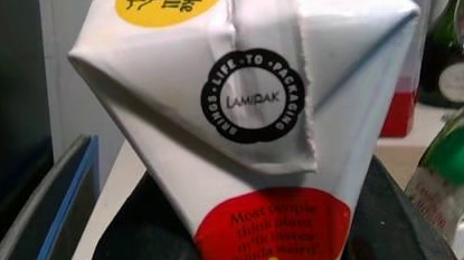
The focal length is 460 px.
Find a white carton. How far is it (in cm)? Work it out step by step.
Location: (242, 59)
Opposite edges: (85, 80), (368, 160)
Size in pixels = sqrt((368 - 85)^2 + (160 - 80)^2) = 294 px
Real size ≈ 3.7 cm
Depth = focal length * real size / size in pixels = 460 * 3.7 / 294 = 5.8 cm
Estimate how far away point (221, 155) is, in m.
0.057
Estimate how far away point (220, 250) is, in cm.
6.0
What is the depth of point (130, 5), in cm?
6.2
